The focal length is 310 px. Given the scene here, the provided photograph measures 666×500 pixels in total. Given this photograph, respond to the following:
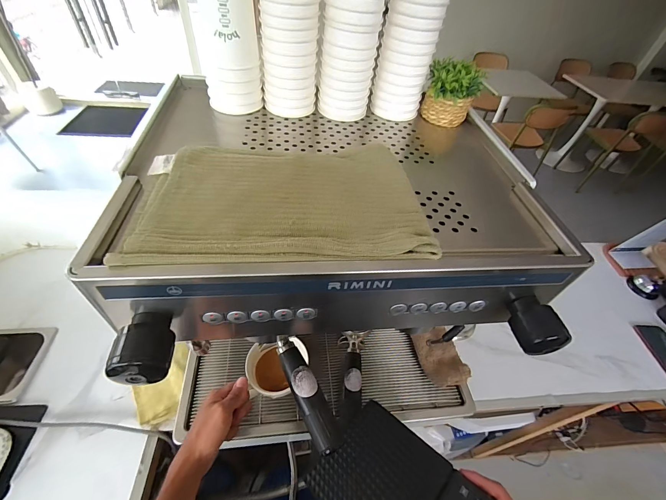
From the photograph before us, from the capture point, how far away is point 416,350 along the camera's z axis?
1.956 feet

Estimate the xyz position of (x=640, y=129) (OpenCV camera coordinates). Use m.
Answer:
(2.003, -0.788, 1.999)

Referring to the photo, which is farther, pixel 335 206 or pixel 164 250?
pixel 335 206

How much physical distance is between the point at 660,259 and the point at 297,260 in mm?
1248

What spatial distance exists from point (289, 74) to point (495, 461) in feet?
5.20

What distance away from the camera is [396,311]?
349 mm

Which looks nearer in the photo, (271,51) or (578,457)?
(271,51)

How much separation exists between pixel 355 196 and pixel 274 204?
96mm

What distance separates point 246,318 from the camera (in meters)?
0.33

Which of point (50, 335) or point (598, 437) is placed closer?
point (50, 335)

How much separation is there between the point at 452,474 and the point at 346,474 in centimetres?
12.7

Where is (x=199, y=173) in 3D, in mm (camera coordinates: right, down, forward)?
(-160, -91, 367)

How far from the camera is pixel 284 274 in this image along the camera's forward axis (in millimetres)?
294

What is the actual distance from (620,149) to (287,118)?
8.189 feet

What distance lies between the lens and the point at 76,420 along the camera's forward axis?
57.1cm

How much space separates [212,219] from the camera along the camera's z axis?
0.32m

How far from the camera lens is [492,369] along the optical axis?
2.466 feet

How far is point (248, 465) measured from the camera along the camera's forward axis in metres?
1.09

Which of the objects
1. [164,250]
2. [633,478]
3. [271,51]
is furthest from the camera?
[633,478]

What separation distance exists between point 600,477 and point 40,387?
1.87m

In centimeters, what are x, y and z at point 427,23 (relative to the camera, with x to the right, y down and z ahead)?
(13.8, -33.0, 44.8)

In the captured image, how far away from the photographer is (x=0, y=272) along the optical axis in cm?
74.5

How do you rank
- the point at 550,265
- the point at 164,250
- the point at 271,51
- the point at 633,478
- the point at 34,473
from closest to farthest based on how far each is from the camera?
1. the point at 164,250
2. the point at 550,265
3. the point at 271,51
4. the point at 34,473
5. the point at 633,478
